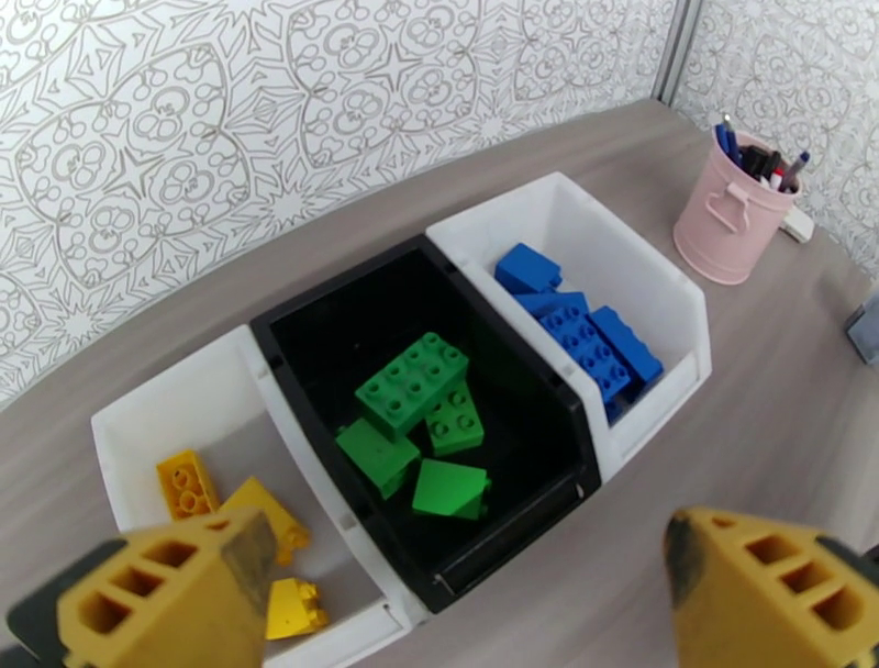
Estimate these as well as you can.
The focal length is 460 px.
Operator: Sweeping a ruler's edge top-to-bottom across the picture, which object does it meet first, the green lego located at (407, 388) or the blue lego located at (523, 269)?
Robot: the blue lego
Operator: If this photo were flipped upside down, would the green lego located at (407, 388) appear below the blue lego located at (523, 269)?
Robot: no
